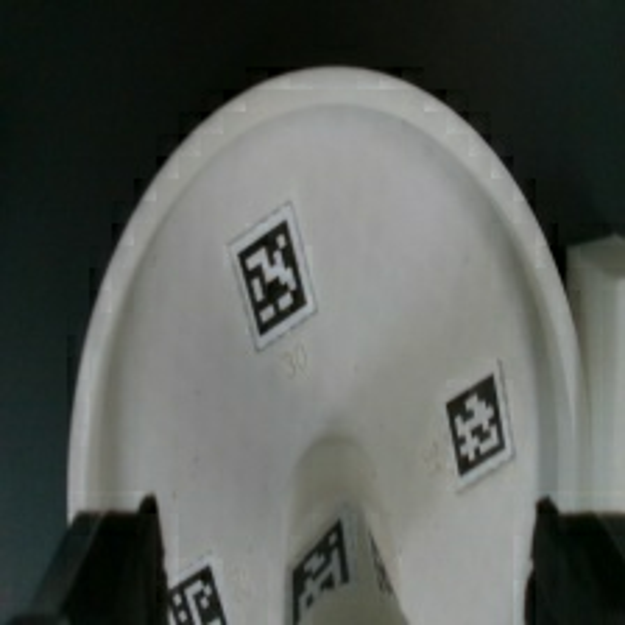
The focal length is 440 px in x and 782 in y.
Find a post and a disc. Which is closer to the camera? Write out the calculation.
Post: pixel (341, 517), depth: about 14.5 cm
Disc: pixel (364, 252), depth: about 16.5 cm
Comparison: 14.5 < 16.5
Answer: post
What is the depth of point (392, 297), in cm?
16.8
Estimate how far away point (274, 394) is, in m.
0.172
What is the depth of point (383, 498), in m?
0.182
